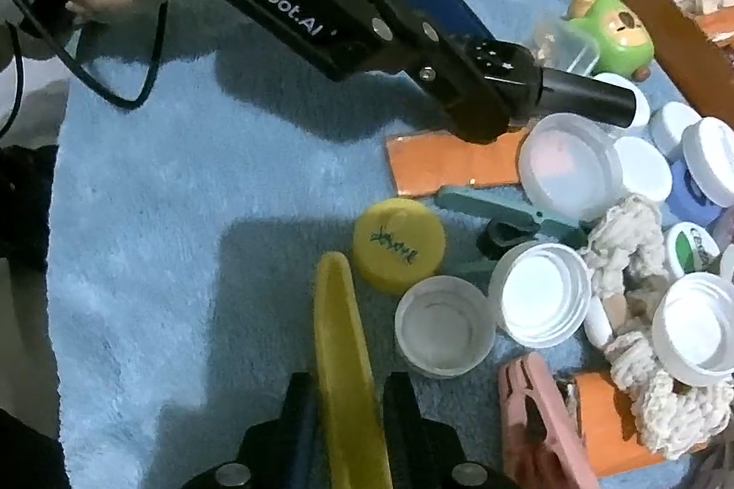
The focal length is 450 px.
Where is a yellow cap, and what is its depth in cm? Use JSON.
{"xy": [400, 242], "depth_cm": 13.7}
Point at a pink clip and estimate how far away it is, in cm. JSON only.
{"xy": [547, 461], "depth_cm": 10.5}
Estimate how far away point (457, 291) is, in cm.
12.9
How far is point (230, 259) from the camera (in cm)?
14.9
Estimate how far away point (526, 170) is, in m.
0.144
